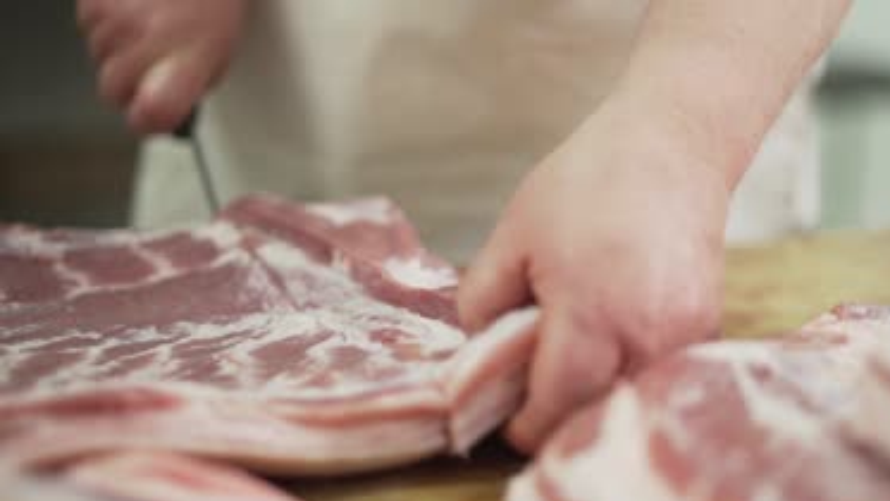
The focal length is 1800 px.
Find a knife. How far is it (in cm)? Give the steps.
Position in the image: (199, 158)
Edge pixels: (187, 115), (215, 215)
Apparent size = sqrt((215 - 187)^2 + (215 - 115)^2) = 104 px
Actual size ≈ 6.5 cm
Distance = focal length * actual size / apparent size = 1800 * 6.5 / 104 = 112.5 cm
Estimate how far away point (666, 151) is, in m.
0.777
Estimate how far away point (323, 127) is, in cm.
115.6
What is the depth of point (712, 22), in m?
0.840
